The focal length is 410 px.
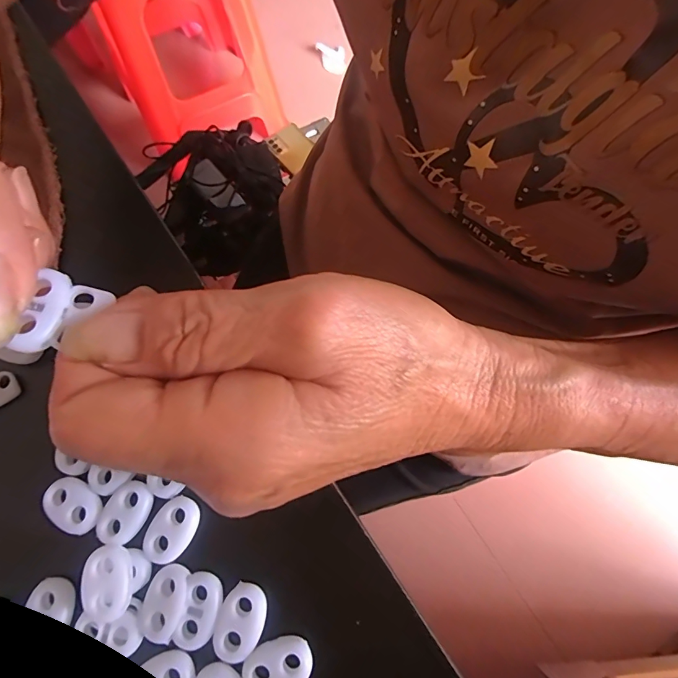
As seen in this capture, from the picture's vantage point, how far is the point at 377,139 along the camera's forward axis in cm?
23.2

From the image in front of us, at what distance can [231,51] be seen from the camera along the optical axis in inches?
50.26

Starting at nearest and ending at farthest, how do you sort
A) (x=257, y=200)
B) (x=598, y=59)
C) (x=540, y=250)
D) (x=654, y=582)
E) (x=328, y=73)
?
(x=598, y=59)
(x=540, y=250)
(x=257, y=200)
(x=654, y=582)
(x=328, y=73)

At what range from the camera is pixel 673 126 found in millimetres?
119

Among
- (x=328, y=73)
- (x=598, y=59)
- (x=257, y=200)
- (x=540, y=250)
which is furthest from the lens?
(x=328, y=73)

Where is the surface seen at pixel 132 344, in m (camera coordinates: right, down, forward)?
(-0.050, 0.001, 0.101)

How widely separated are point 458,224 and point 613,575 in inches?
46.30

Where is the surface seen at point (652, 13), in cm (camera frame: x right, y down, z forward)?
(9.3, -9.6, 12.2)

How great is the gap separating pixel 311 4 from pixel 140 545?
1.453 metres

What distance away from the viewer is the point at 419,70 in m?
0.170

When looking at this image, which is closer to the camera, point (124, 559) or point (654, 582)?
point (124, 559)

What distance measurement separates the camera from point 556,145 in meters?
0.147

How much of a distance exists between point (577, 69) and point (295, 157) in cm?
66.4

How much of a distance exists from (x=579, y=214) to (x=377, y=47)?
11.7 centimetres

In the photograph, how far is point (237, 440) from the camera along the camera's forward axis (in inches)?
3.45

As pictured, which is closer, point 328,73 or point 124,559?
point 124,559

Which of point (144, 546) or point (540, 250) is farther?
point (540, 250)

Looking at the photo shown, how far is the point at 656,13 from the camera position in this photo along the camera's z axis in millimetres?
122

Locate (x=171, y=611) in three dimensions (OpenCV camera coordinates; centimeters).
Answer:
(-5.6, 9.0, 13.7)

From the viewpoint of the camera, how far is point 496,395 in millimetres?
120

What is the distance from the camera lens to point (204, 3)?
114.7 centimetres

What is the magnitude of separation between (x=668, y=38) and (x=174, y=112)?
1045mm
